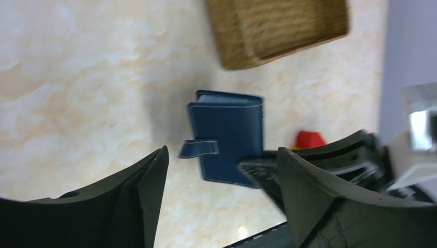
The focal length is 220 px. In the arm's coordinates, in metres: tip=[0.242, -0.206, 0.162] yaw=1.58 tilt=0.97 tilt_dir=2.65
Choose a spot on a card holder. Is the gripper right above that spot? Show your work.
Card holder: pixel (226, 136)
Where the gripper would land: (152, 134)
Offset right in the picture ≈ 0.049 m
Offset up in the picture ≈ 0.002 m
Picture right, in the arm's axes = (cos(yaw), sin(yaw)) = (cos(1.58), sin(1.58)) = (-0.009, 1.000)
Picture up, in the arm's axes = (-sin(yaw), cos(yaw)) = (-1.000, -0.009)
Move = offset right × picture right + offset up × picture up = 0.049 × (-0.009, 1.000) + 0.002 × (-1.000, -0.009) = (-0.002, 0.049) m
Target = tip + move = (0.242, -0.206) + (-0.002, 0.049) = (0.240, -0.157) m
Length of the move = √((-0.002)² + 0.049²) = 0.049 m
Lined up (within 0.02 m)? 0.049 ≥ 0.02, so no
